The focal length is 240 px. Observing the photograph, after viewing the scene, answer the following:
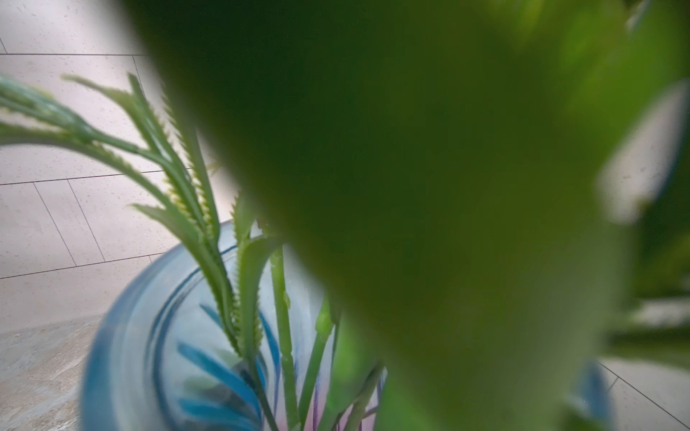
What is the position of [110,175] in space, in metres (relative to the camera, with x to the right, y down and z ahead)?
(-0.318, -0.062, 0.338)

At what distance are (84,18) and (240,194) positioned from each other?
384mm

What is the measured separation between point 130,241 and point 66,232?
0.074 meters

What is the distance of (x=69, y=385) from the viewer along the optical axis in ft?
0.943

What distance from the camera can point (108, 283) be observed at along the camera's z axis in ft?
1.221

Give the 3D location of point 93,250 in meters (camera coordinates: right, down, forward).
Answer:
(-0.359, 0.038, 0.355)

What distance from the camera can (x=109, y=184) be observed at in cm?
33.9

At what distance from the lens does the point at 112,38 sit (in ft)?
0.972

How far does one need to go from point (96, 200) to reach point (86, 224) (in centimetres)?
3.6

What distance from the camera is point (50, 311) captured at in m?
0.356

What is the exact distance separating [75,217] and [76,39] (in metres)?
0.211

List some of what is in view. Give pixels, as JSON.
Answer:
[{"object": "blue vase", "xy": [123, 355]}]

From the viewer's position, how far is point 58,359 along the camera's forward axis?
0.321 meters

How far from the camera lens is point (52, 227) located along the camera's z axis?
0.333 meters

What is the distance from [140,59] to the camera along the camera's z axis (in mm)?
311
